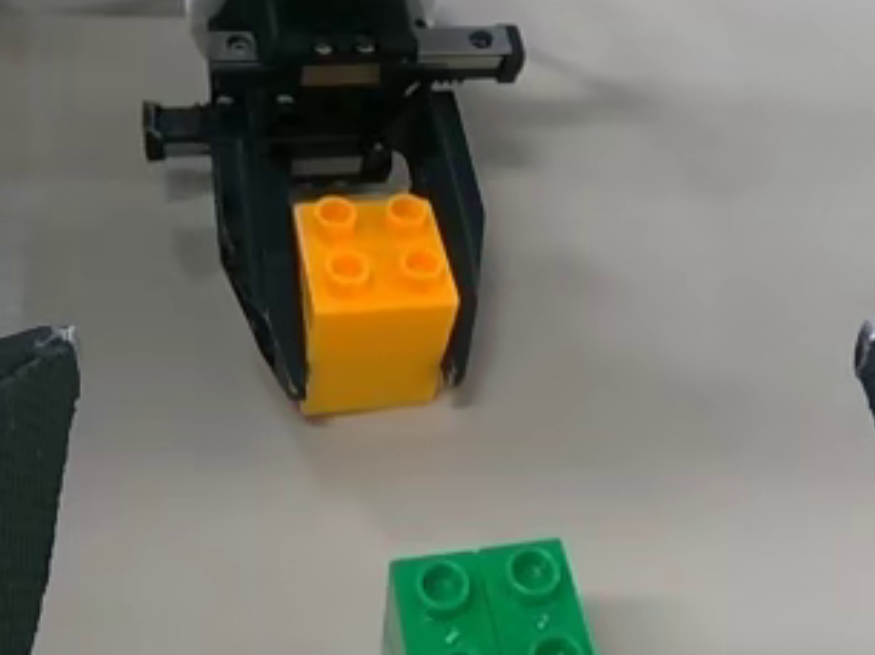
<question>Whats the length of the orange-yellow cube
Reply in plain English.</question>
<answer>Around 4.6 cm, longest side.</answer>
<question>How much is the width of the orange-yellow cube? Reply in plain English.</question>
<answer>3.2 cm, roughly.</answer>
<question>Give the depth of the orange-yellow cube relative to the camera. Reply in plain English.</question>
<answer>23.1 cm, roughly.</answer>
